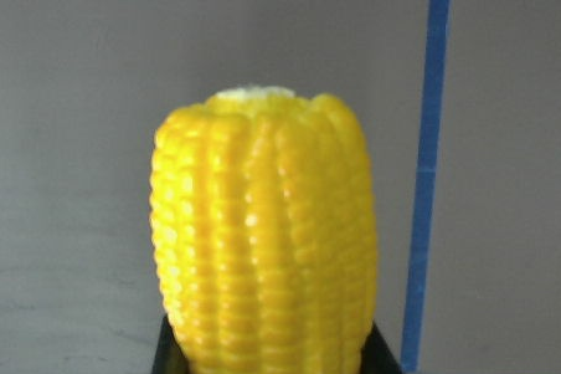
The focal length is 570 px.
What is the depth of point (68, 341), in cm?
29.4
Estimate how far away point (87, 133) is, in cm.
27.2
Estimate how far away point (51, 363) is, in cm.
29.6
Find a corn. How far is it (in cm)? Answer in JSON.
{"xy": [264, 239], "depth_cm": 11.7}
